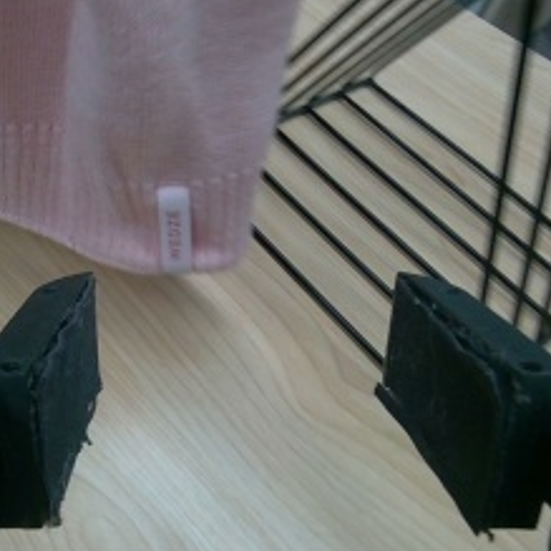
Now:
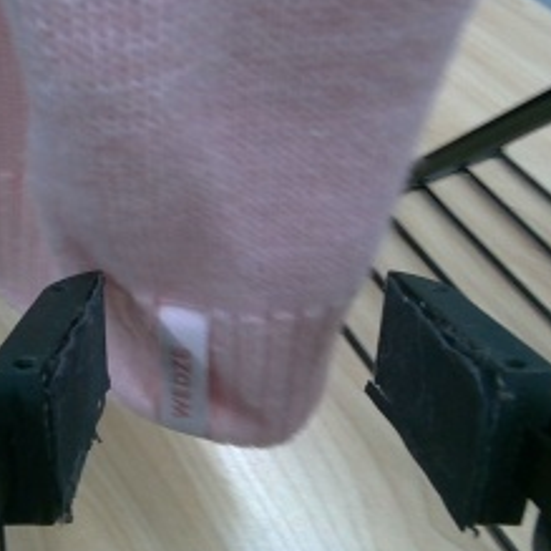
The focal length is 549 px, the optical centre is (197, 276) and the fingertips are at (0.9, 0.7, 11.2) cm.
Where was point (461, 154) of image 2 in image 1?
[336, 82]
